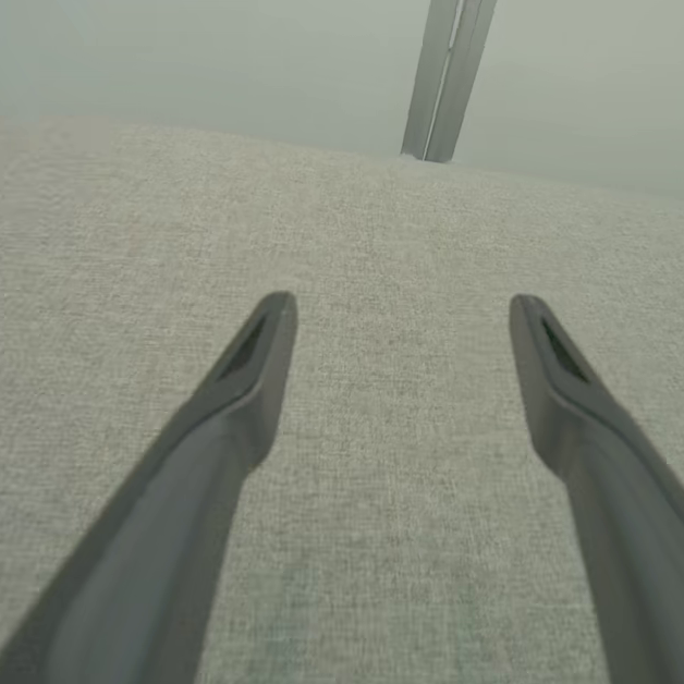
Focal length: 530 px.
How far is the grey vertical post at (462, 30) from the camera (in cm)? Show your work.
Actual span ≈ 7.5 cm
Edges: (426, 20), (486, 37)
Apparent span = √((486 - 426)² + (37 - 20)²) = 62 px
Distance = focal length · actual span / apparent span = 530 · 7.5 / 62 = 64.1 cm
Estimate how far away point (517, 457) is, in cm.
19.2
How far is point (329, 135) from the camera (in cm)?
70.0
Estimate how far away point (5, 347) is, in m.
0.19
